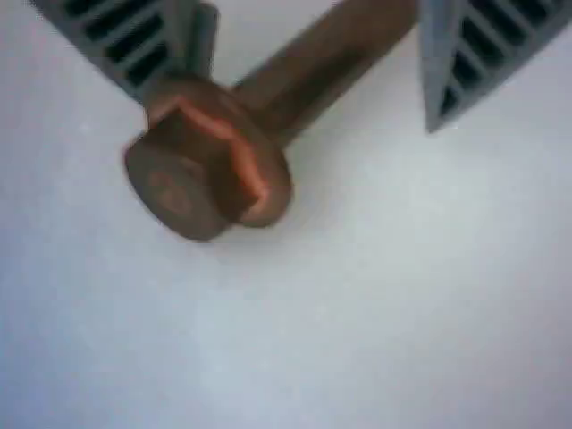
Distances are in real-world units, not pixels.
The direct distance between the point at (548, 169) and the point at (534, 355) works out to 67 millimeters.
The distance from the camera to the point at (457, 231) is 121 millimeters.
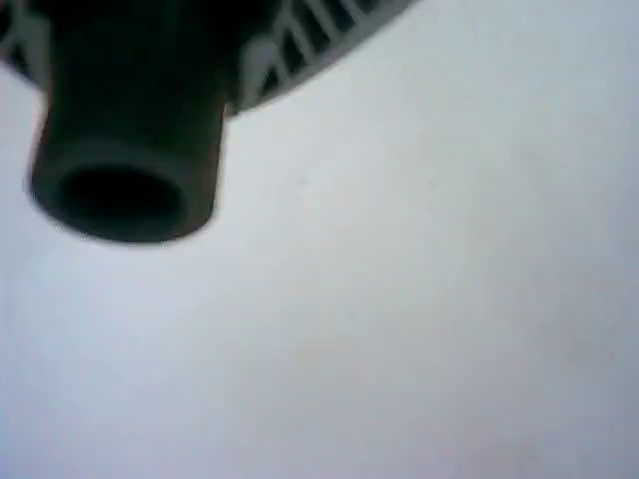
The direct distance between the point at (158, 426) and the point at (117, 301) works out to 79 millimeters.
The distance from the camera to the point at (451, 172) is 204 millimeters.
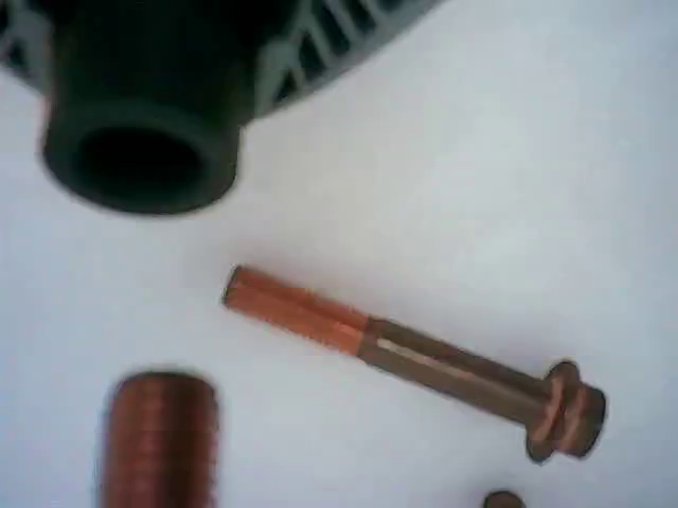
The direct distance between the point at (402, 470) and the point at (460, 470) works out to 23 millimeters.
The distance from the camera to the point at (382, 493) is 185 millimeters.
